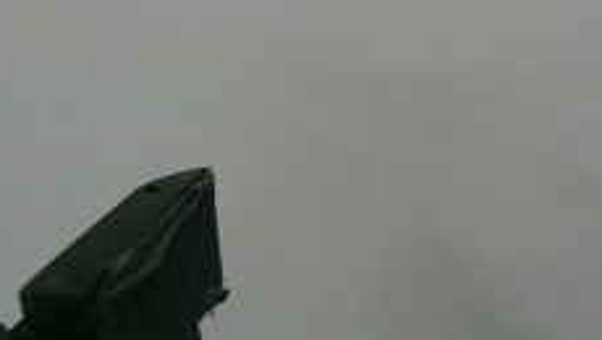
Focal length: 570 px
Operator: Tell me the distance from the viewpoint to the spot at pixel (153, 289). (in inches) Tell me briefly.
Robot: Roughly 3.0 inches from the viewpoint.
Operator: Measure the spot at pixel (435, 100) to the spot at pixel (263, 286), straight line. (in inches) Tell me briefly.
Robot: Around 3.0 inches, point to point.
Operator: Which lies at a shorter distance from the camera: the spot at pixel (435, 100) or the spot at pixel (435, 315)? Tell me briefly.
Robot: The spot at pixel (435, 315), I think.
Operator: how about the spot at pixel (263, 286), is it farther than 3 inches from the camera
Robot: yes
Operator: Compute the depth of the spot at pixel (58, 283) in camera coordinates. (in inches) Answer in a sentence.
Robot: Its depth is about 2.7 inches.
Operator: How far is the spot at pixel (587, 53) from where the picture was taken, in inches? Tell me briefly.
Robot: About 6.8 inches.
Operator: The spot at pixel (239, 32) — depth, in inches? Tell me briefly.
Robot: Around 8.0 inches.
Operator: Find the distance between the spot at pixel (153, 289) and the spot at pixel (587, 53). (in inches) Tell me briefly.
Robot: About 6.2 inches, straight-line.
